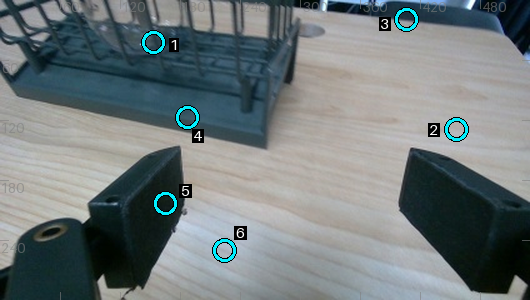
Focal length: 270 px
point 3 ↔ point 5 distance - 102.3 centimeters.
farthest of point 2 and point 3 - Point 3.
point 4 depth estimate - 19.8 centimeters.
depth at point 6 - 14.0 centimeters.
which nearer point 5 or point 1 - Point 5.
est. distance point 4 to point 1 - 5.7 centimeters.
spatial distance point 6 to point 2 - 19.8 centimeters.
